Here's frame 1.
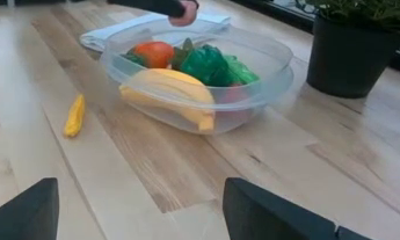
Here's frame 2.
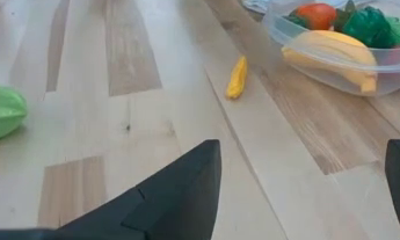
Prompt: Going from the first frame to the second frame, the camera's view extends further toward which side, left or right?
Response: left

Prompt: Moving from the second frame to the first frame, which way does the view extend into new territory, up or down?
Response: up

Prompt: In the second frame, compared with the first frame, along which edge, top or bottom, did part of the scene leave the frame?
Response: top

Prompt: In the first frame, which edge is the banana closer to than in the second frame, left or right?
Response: left

